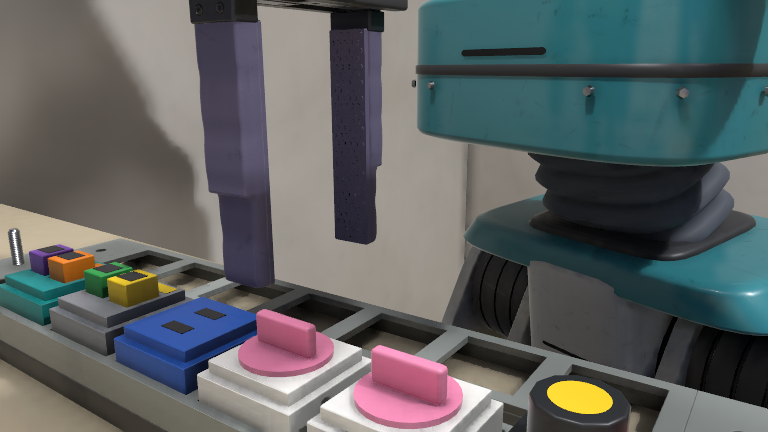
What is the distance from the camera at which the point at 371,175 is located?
341 millimetres

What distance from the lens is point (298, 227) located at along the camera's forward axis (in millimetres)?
1237

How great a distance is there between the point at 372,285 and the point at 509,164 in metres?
0.561

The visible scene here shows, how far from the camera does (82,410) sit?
259 mm

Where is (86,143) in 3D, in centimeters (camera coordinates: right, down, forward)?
(-42.0, -10.2, 85.0)

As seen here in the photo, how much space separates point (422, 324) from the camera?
1.032 ft

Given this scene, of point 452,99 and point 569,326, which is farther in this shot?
point 569,326

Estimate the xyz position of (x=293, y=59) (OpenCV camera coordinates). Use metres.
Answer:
(-0.174, -0.301, 1.159)

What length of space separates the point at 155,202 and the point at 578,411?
907mm

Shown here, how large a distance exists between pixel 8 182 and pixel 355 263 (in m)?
0.781

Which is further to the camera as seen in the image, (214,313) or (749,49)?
(749,49)

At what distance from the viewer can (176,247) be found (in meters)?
0.998

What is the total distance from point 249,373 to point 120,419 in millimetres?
78

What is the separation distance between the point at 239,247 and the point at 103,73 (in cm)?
70.0

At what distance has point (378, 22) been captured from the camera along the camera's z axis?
32.6cm

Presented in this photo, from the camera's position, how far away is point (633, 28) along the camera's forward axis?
36.0cm

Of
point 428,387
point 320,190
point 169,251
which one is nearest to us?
point 428,387

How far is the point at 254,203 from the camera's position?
269 mm

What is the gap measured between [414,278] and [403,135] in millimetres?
400

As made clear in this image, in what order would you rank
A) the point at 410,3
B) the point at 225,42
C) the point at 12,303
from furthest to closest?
the point at 410,3 → the point at 12,303 → the point at 225,42

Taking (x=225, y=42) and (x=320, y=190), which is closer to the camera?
(x=225, y=42)

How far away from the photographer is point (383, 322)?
334 mm

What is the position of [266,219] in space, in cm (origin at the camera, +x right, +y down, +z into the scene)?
(-5.4, 0.2, 27.6)
